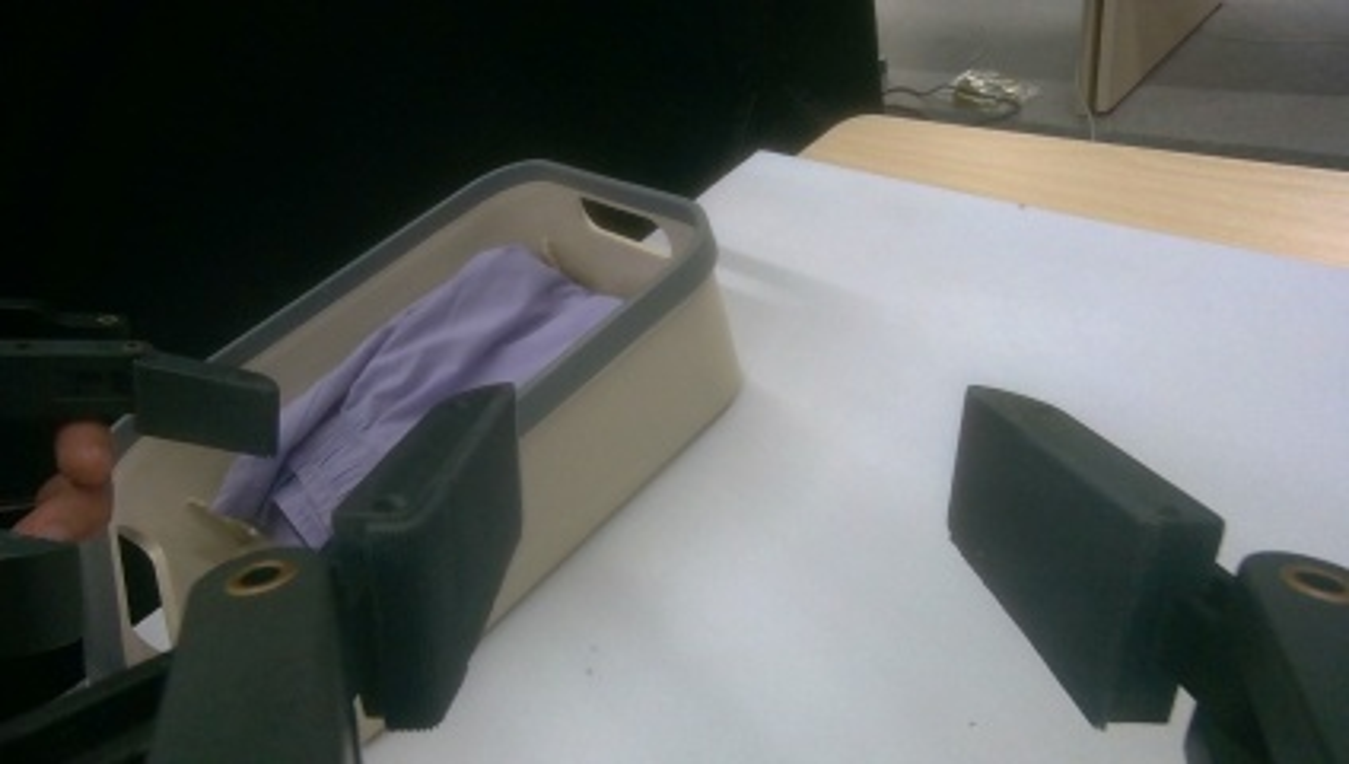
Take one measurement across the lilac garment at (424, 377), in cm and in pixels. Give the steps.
Real size ≈ 21.2 cm
Edge pixels: (245, 520), (559, 270)
Size in the image = √((559 - 245)² + (520 - 270)²) = 401 px
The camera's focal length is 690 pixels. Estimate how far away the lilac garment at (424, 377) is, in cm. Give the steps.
Distance = focal length · real size / size in the image = 690 · 21.2 / 401 = 36.5 cm
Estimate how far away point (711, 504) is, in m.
0.295
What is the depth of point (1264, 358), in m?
0.258
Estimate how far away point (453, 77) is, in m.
1.054
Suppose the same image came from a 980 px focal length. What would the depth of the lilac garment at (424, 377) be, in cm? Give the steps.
Distance = focal length · real size / size in the image = 980 · 21.2 / 401 = 51.8 cm
